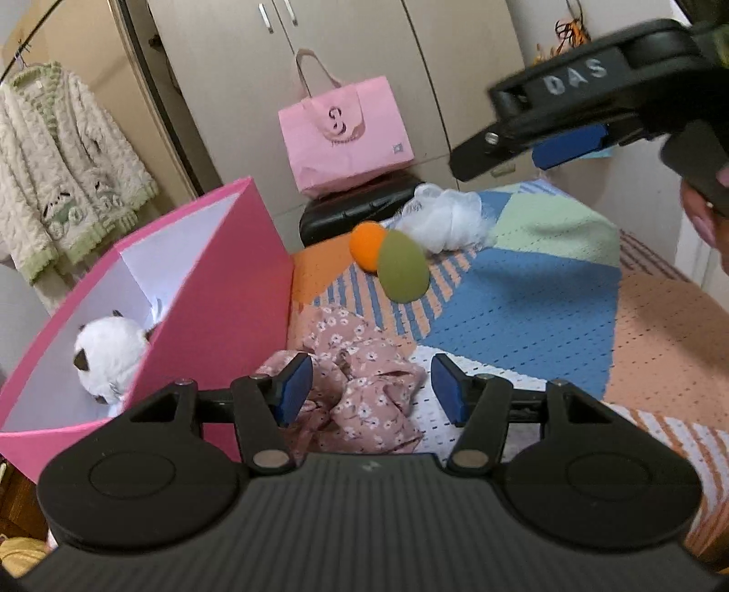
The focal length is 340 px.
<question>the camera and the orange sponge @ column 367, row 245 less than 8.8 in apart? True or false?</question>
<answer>false</answer>
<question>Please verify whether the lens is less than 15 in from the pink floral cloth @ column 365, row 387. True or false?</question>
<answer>true</answer>
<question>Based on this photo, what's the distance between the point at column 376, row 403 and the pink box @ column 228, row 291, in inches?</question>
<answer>approx. 4.3 in</answer>
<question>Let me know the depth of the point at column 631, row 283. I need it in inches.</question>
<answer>approx. 7.6 in</answer>
